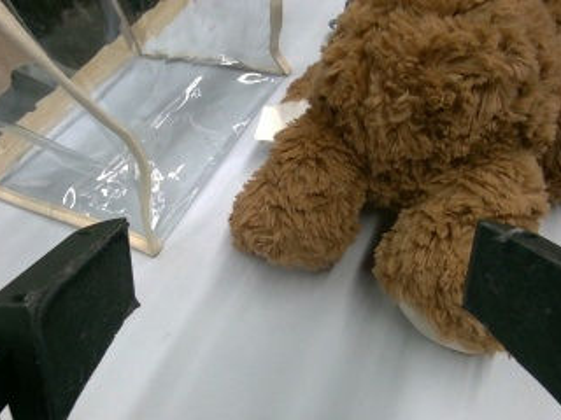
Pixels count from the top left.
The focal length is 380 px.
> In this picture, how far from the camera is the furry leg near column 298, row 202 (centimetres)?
21.1
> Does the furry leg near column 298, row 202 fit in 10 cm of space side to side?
yes
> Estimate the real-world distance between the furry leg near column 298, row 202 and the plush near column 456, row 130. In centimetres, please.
8.5
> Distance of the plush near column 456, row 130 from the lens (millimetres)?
167
